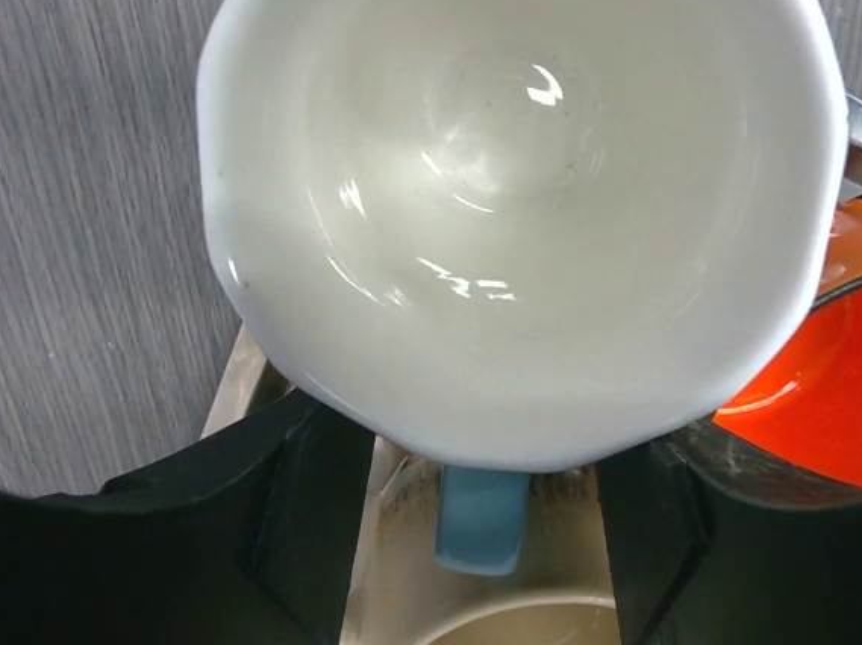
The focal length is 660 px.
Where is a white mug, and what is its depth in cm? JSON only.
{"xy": [521, 100], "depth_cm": 9.4}
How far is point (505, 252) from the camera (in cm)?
9.5
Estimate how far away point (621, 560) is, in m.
0.113
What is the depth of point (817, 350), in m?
0.210
